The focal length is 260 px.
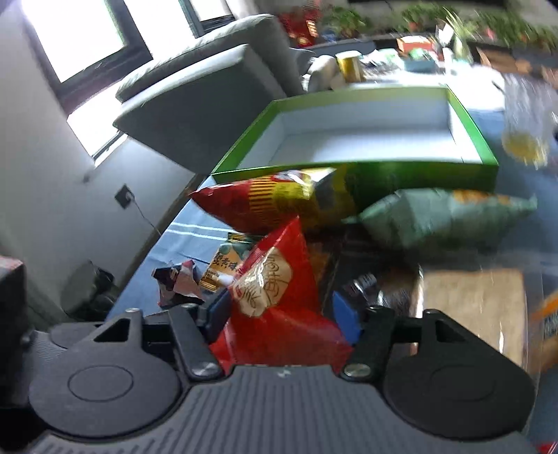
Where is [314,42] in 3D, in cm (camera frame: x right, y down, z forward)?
(29.2, -169.9, 186.1)

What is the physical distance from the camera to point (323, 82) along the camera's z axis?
78.4 centimetres

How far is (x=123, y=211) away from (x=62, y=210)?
0.316 meters

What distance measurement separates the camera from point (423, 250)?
135 millimetres

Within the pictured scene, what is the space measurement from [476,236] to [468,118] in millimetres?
164

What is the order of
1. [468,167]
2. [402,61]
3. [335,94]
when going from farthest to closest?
[402,61] → [335,94] → [468,167]

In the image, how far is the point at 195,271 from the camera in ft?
0.855

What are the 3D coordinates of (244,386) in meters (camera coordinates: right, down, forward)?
(-0.008, 0.034, 0.051)

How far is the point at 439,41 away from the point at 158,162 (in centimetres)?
152.9

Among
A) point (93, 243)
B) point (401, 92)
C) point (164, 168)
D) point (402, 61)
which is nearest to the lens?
point (401, 92)

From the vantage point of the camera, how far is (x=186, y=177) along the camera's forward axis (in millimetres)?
1410

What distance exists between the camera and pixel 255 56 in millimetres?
477

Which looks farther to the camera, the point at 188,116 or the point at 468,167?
the point at 188,116

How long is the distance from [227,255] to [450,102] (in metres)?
0.341

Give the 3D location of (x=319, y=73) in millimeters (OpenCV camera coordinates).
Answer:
(131, -544, 766)

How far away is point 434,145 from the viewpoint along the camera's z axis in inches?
10.99

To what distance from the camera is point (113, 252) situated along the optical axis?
98.4 centimetres

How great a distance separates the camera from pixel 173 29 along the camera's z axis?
4.106ft

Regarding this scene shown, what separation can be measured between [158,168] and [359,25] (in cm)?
194.8

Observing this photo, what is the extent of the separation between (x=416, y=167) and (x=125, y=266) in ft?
3.987

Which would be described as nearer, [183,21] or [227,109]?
[227,109]

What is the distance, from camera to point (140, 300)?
0.262 m
